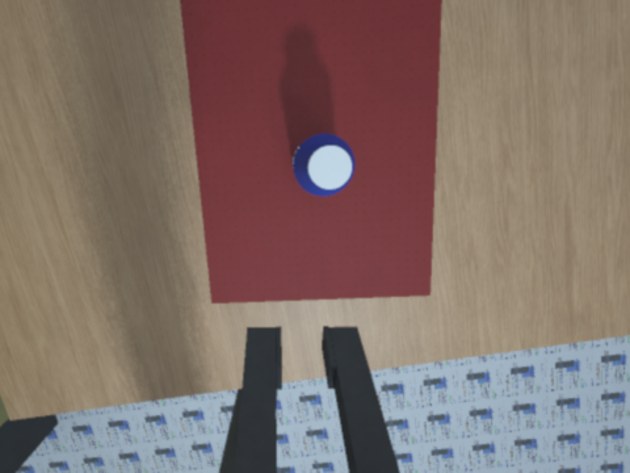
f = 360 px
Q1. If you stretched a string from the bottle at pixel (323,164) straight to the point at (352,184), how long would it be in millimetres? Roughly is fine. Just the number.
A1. 174

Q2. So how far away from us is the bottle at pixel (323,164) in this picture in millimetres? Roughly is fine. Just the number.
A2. 255

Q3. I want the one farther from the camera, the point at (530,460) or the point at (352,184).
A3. point at (530,460)

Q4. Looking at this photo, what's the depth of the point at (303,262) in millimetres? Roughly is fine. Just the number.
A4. 442

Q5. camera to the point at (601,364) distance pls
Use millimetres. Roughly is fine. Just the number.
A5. 1594

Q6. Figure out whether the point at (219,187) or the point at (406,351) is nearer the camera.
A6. point at (219,187)

